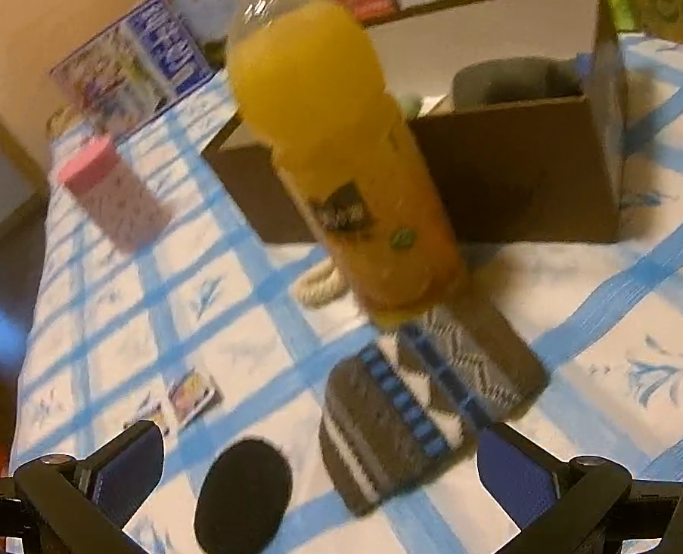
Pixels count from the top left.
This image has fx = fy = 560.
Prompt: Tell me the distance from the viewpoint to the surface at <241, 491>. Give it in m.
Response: 0.360 metres

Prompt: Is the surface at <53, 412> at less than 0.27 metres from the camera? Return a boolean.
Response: false

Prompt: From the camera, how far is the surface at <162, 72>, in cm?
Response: 109.2 centimetres

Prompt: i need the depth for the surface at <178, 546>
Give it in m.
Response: 0.348 metres

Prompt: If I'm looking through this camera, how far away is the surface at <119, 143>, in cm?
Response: 110.8 centimetres

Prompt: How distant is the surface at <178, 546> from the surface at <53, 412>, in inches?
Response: 10.4 inches

